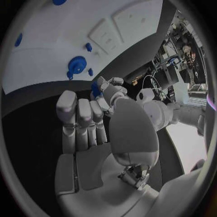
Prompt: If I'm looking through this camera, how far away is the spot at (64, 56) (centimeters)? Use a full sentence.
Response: The picture puts the spot at (64, 56) at a depth of 11.1 cm.

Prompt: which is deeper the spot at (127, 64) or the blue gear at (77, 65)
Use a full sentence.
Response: Of the spot at (127, 64) and the blue gear at (77, 65), the more remote from the camera is the spot at (127, 64).

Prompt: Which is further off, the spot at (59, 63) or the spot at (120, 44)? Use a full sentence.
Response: Given the spot at (59, 63) and the spot at (120, 44), the farther one from the lens is the spot at (120, 44).

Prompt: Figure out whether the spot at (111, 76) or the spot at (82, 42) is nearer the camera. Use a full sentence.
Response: Of the spot at (82, 42) and the spot at (111, 76), the lower depth value goes to the spot at (82, 42).

